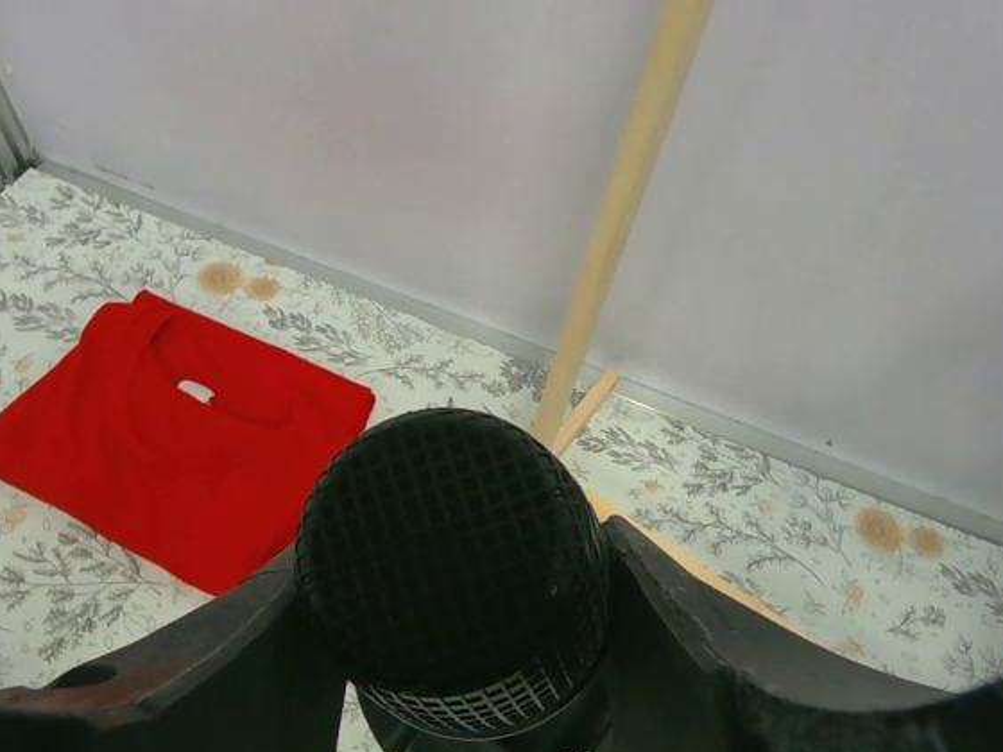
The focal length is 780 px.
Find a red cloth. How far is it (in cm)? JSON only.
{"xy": [183, 473], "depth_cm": 57.1}
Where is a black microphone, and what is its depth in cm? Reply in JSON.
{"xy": [452, 546], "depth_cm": 11.5}
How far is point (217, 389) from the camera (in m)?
0.614
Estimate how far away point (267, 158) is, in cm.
64.9
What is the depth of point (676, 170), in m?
0.517
